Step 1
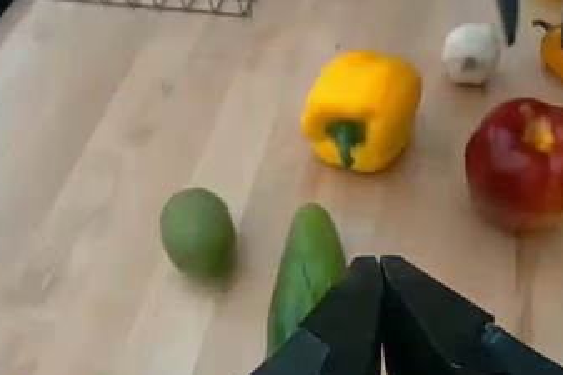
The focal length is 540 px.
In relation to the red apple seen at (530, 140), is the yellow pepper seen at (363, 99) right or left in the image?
Left
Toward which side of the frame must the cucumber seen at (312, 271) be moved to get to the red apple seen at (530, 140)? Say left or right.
Right
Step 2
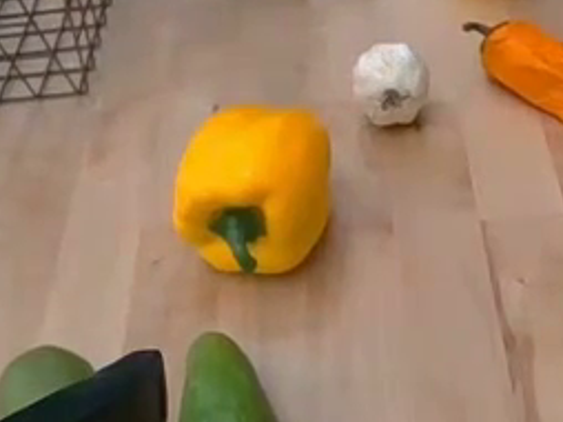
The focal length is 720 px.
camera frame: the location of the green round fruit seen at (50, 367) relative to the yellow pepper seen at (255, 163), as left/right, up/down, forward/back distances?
Left 8.6 cm, down 9.1 cm, back 2.3 cm
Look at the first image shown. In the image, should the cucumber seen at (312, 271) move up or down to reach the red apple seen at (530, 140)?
Up
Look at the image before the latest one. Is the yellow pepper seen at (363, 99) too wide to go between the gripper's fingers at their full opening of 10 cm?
No
